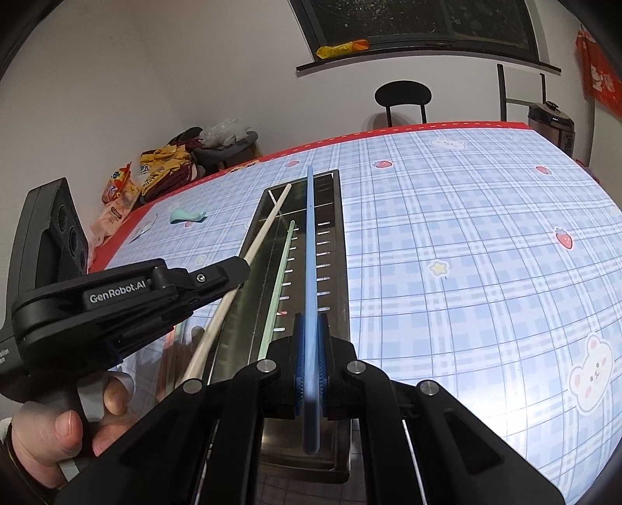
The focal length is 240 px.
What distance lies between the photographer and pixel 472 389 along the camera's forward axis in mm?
108

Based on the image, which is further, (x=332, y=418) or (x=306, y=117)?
(x=306, y=117)

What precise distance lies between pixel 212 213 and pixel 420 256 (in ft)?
1.15

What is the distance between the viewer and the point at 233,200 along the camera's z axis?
1.330ft

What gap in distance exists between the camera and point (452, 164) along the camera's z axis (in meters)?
0.28

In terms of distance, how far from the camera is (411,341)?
148 millimetres

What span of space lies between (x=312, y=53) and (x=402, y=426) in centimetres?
127.5

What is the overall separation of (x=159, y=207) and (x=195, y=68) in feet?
3.10

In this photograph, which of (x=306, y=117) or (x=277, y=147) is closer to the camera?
(x=306, y=117)

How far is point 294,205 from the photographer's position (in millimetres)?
295

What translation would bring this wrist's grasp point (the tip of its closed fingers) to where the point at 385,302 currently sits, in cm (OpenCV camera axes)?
(5.8, -0.2, 4.8)

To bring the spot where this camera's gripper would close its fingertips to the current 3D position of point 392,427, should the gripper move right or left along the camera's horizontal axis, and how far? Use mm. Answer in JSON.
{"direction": "right", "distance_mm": 21}

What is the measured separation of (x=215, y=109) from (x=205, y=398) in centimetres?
140.0

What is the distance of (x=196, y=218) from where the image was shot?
0.41 meters

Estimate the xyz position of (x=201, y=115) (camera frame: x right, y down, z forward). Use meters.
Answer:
(-0.613, -0.812, 1.080)

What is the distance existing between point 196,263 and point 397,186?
28.3 centimetres

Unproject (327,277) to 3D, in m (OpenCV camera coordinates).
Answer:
(0.017, 0.017, 0.213)

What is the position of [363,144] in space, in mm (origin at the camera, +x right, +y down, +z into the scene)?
(101, -211, 400)

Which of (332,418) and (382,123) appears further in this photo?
(382,123)

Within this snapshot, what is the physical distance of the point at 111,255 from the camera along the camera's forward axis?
0.50m

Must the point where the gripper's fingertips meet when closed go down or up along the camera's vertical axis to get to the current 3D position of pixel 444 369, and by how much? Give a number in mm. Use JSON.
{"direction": "down", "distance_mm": 36}

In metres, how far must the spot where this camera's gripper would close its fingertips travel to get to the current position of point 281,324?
0.07

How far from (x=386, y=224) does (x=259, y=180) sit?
0.923ft

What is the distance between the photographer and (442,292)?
0.16m

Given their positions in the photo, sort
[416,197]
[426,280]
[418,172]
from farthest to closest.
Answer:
1. [418,172]
2. [416,197]
3. [426,280]

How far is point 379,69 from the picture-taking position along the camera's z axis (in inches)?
32.42

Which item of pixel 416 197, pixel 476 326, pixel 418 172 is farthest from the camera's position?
pixel 418 172
